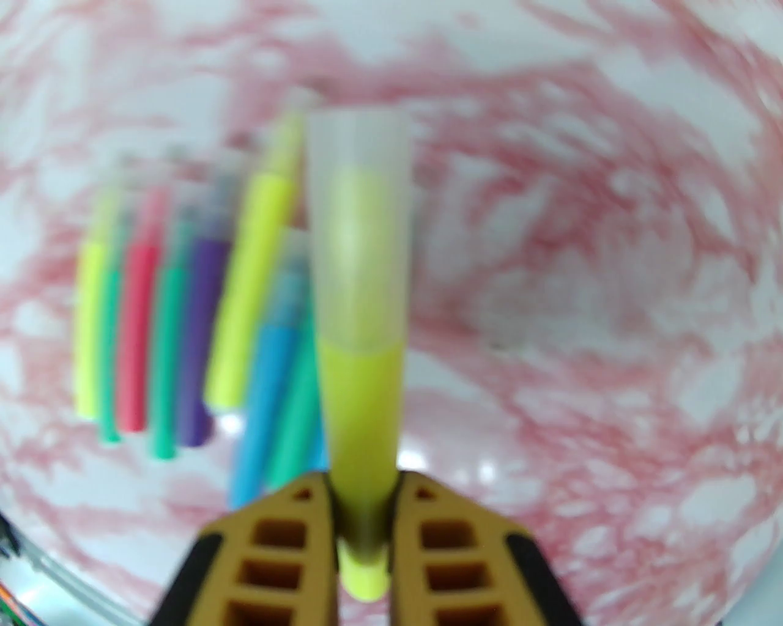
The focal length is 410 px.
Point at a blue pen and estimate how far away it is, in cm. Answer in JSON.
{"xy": [278, 335], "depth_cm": 14.7}
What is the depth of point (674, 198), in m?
0.130
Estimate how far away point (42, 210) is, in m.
0.175
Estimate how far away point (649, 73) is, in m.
0.123
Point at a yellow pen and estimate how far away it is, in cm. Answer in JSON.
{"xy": [357, 148], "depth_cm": 5.1}
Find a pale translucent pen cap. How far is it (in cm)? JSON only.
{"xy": [359, 172], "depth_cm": 5.3}
